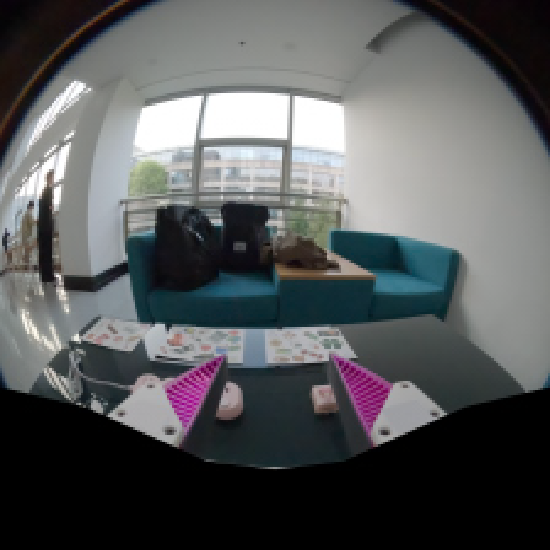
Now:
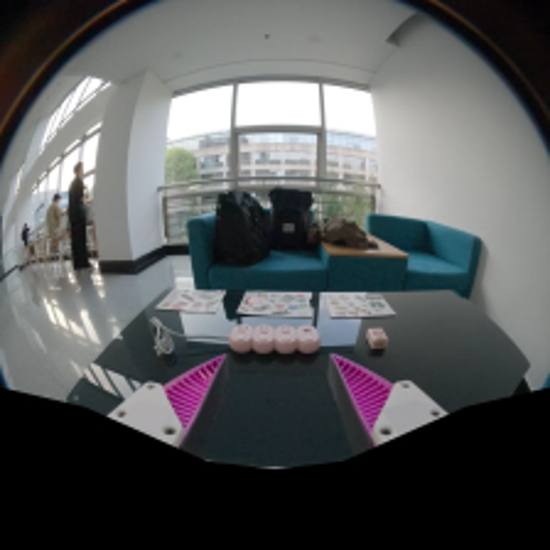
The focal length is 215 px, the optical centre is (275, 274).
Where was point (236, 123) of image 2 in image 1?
[202, 135]
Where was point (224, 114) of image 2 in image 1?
[191, 125]
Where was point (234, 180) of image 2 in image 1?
[195, 195]
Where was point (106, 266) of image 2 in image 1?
[68, 281]
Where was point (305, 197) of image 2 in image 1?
[260, 212]
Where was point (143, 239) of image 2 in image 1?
[103, 255]
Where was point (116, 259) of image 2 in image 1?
[76, 274]
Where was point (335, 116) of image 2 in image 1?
[303, 129]
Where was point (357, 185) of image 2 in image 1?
[323, 200]
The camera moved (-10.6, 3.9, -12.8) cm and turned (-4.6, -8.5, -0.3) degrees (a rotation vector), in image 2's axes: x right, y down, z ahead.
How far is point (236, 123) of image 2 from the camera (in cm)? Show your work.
Match in image 1: (202, 135)
Lens distortion: too large to triangulate
Depth by eye ~ 258.1 cm
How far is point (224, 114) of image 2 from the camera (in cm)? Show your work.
Match in image 1: (191, 125)
Lens distortion: too large to triangulate
Depth by eye ~ 251.1 cm
